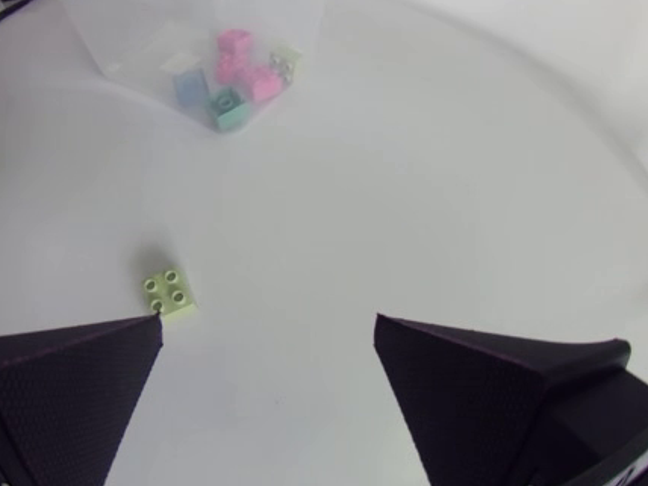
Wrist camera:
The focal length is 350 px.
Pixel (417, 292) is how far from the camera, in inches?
Around 10.1 inches
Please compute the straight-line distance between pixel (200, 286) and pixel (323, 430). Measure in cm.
Around 13.5 centimetres
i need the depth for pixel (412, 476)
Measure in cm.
Around 19.6 centimetres
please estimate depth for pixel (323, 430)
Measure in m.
Around 0.206 metres
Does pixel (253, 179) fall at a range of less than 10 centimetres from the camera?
No
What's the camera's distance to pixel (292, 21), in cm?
Around 24.6 centimetres
